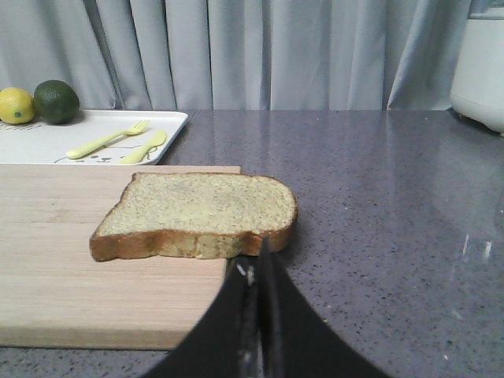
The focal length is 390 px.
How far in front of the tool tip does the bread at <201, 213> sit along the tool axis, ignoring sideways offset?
The bread at <201, 213>: 6.7 inches.
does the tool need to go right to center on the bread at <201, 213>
no
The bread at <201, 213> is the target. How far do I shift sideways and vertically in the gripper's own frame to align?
It's 1.6 inches left and 2.2 inches down in the gripper's frame.
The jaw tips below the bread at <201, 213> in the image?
Yes.
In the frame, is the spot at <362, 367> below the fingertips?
Yes.
